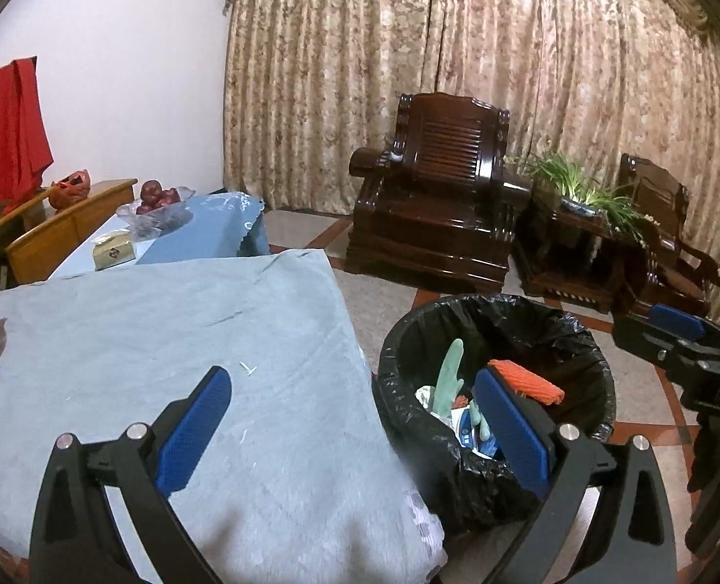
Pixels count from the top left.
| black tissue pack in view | N |
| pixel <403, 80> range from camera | 1.6 meters |
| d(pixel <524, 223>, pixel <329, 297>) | 1.7 meters |
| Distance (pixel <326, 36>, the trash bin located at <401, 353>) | 2.3 meters |
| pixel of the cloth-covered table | <156, 338> |
